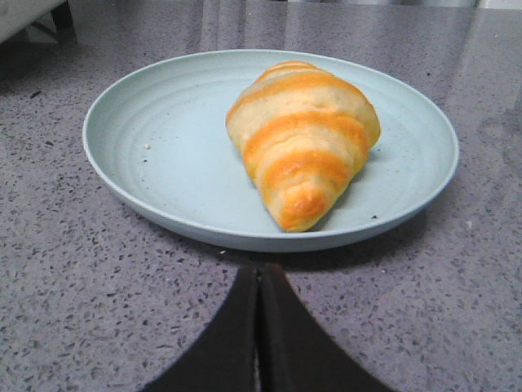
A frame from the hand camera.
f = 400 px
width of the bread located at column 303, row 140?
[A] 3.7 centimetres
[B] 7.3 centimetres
B
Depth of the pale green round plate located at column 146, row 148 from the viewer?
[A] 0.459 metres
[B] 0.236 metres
B
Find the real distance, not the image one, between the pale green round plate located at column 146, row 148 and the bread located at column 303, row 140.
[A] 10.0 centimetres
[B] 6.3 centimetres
A
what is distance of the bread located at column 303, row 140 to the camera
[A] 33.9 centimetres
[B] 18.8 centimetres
B
